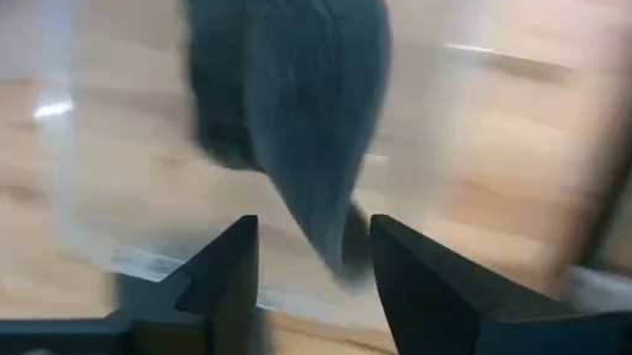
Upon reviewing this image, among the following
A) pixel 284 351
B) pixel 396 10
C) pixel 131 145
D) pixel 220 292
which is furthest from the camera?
pixel 284 351

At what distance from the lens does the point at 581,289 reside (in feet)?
1.089

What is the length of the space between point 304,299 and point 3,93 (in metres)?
0.332

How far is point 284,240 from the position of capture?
35.0 centimetres

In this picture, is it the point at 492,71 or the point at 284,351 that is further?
the point at 284,351

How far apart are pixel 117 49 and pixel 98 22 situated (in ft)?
0.087

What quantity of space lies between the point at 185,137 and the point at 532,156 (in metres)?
0.276

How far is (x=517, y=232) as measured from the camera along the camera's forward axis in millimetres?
328

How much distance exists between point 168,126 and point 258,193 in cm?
9.6

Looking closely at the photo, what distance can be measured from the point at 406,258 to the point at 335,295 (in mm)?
289

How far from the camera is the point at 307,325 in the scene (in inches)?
14.58

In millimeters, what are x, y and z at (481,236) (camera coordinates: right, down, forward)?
(132, 47, 332)

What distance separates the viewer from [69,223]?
36.5cm

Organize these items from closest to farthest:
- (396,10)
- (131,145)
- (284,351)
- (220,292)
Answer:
(220,292) < (396,10) < (131,145) < (284,351)

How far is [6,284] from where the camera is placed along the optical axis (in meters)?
0.389

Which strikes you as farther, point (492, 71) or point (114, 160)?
point (114, 160)

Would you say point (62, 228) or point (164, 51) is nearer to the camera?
point (164, 51)

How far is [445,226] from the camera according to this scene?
1.090 ft

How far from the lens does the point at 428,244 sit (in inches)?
3.49

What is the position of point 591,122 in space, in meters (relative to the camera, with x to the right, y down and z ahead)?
(0.199, -0.040, 0.303)

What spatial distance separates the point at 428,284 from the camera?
0.251 ft

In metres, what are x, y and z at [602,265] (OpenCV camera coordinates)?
(0.223, 0.069, 0.328)
